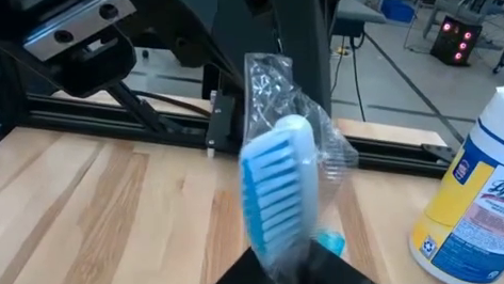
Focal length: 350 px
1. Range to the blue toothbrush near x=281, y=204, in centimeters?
8.0 cm
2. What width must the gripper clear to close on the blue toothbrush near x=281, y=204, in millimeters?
18 mm
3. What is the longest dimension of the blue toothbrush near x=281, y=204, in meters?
0.034 m
